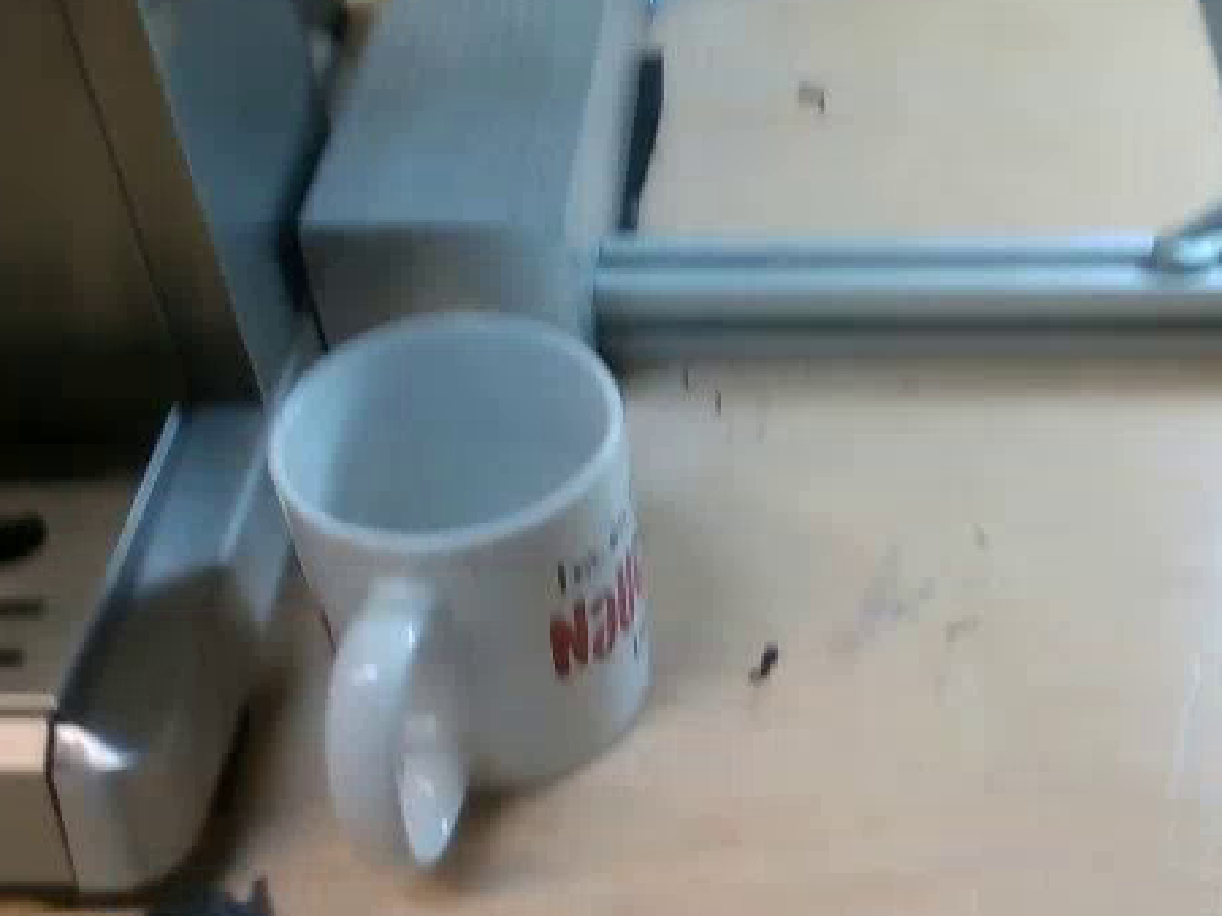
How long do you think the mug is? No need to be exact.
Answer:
It comes to about 0.12 metres.
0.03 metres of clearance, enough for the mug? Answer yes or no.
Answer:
no
